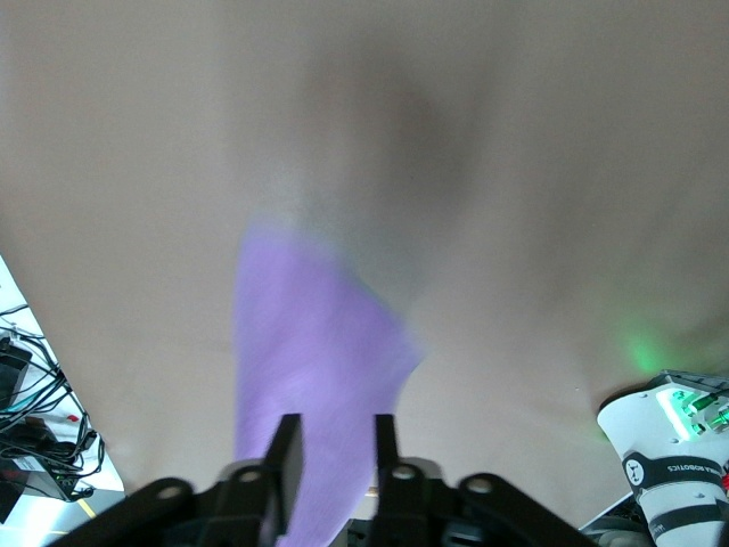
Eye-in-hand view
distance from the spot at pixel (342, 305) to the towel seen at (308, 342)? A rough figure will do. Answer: 4 cm
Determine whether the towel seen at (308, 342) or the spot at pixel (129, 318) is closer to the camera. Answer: the towel seen at (308, 342)
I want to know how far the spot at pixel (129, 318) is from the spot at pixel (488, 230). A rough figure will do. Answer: 43 cm
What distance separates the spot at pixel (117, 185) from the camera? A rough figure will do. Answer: 41 cm
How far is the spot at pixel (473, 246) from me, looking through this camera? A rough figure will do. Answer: 43 cm
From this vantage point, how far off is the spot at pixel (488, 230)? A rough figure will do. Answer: 42 cm
